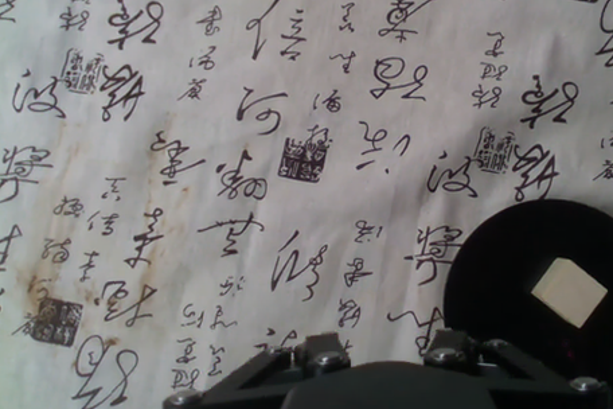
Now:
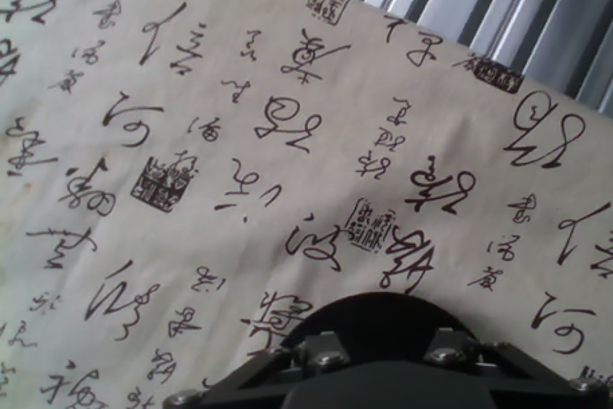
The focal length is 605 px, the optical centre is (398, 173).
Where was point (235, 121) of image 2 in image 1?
[352, 89]
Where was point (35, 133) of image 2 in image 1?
[177, 142]
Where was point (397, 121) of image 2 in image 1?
[495, 53]
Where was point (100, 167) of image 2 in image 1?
[244, 158]
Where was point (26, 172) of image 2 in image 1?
[179, 179]
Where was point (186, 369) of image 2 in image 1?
[370, 310]
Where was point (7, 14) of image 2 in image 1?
[118, 42]
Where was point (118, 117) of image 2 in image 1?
[249, 110]
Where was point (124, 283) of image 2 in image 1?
[296, 251]
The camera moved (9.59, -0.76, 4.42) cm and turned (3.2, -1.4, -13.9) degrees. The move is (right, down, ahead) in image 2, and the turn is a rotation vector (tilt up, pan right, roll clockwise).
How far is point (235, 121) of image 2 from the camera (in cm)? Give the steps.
Same point in image 1: (352, 89)
Lens distortion: small
Corrected for the turn = (352, 89) rotated by (-3.2, 1.4, 13.9) degrees = (384, 116)
Parallax in x = 384 - 235 = 149 px
Pixels from centre = 384 - 398 = -14 px
Depth = (focal length * move right - pixels from centre * move ahead) / parallax = (605 * 9.59 - (-14) * 4.42) / 149 = (5801.95 - (-61.88)) / 149 = 5863.83 / 149 = 39.4 cm
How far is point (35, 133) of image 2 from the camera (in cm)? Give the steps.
Same point in image 1: (177, 142)
Lens distortion: small
Corrected for the turn = (177, 142) rotated by (-3.2, 1.4, 13.9) degrees = (204, 126)
Parallax in x = 204 - 35 = 169 px
Pixels from centre = 204 - 398 = -194 px
Depth = (focal length * move right - pixels from centre * move ahead) / parallax = (605 * 9.59 - (-194) * 4.42) / 169 = (5801.95 - (-857.48)) / 169 = 6659.43 / 169 = 39.4 cm
